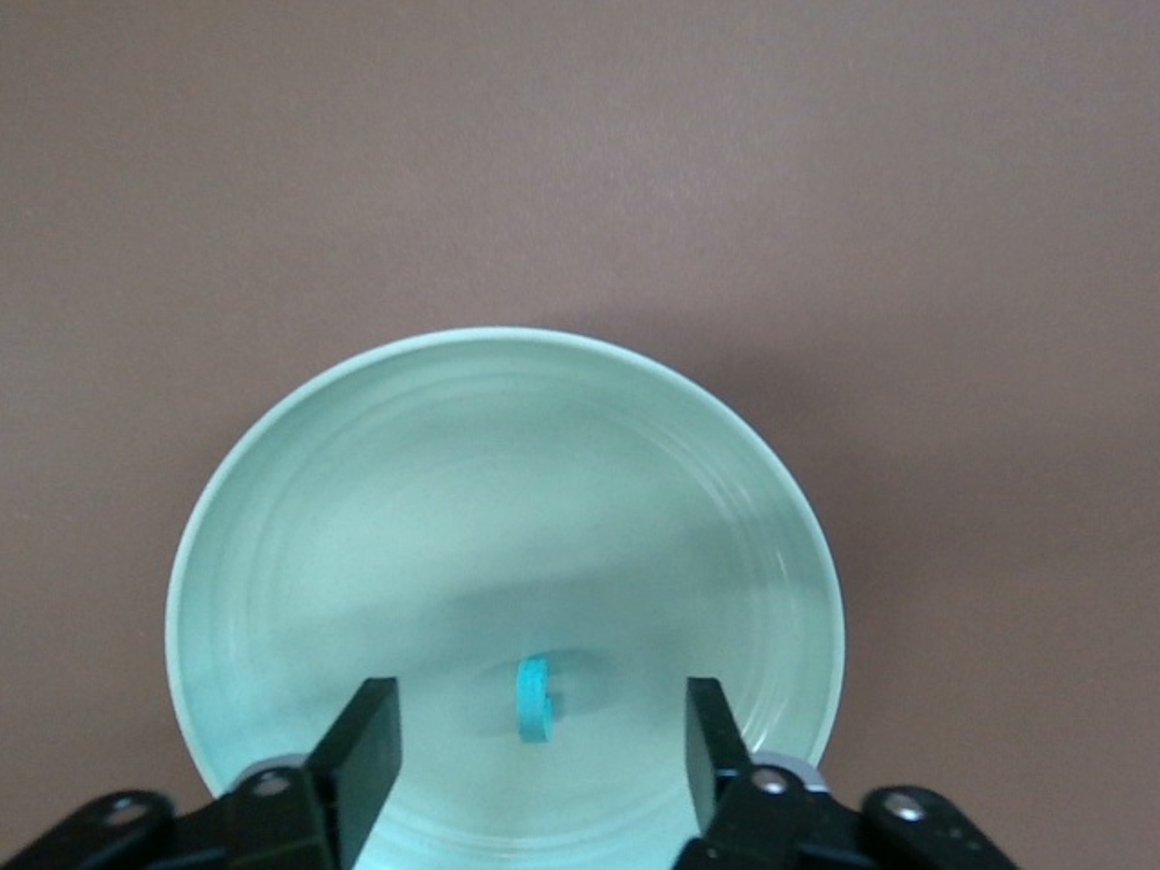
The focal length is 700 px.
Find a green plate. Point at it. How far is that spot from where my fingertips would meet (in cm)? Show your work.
Where the fingertips would meet: at (541, 708), depth: about 16.4 cm
Green plate: at (365, 510), depth: about 21.5 cm
Forward = object depth - fingertip depth = 21.5 - 16.4 = 5.1 cm
Right of the fingertips: about -5.7 cm
Down from the fingertips: about -4.2 cm
Total distance = sqrt(forward^2 + right^2 + down^2) = sqrt(5.1^2 + (-5.7)^2 + (-4.2)^2) = 8.7 cm
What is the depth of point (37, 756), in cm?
23.5
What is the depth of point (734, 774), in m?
0.12
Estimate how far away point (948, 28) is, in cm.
19.7
